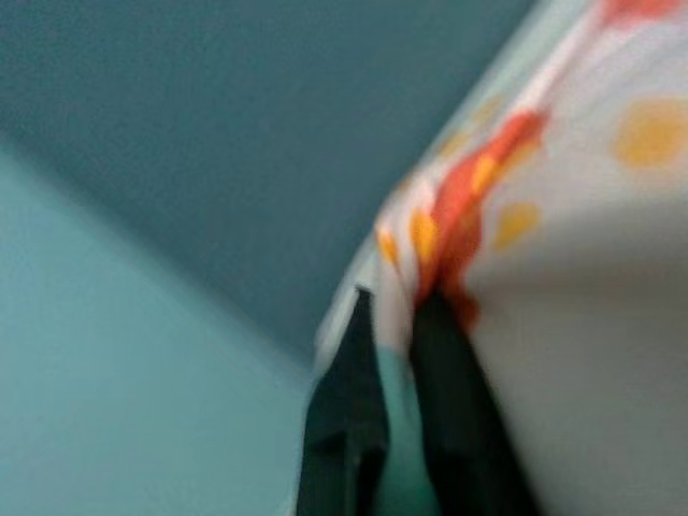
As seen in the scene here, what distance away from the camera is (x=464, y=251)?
7.7 cm

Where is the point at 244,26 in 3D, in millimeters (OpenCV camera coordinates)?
(-48, -106, 201)

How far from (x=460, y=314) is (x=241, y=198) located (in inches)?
7.03

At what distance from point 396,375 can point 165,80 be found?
178 millimetres

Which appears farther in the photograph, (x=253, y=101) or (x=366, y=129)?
(x=366, y=129)

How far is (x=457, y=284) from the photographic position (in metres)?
0.075

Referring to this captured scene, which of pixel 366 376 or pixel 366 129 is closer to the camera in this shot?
pixel 366 376

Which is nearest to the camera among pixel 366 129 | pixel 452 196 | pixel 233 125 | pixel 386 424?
pixel 386 424

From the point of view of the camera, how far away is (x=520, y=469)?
6.3 centimetres

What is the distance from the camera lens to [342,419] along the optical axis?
0.061 meters

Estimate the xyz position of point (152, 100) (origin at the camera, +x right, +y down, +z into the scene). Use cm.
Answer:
(-8.6, -6.8, 19.1)

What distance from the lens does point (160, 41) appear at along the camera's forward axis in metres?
0.184

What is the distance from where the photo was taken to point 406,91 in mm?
266

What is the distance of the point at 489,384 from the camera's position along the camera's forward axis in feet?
0.234

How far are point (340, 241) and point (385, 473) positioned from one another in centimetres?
22.1

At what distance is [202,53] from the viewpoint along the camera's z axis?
195 millimetres

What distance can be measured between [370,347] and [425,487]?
21mm
